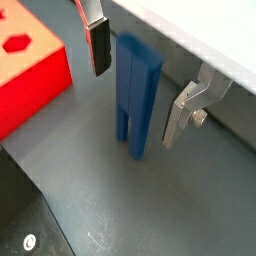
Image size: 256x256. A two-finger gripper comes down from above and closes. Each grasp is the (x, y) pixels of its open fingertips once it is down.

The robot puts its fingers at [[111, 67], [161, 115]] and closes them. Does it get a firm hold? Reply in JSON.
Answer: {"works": true}

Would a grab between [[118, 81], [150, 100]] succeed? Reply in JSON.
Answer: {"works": false, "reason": "too_narrow"}

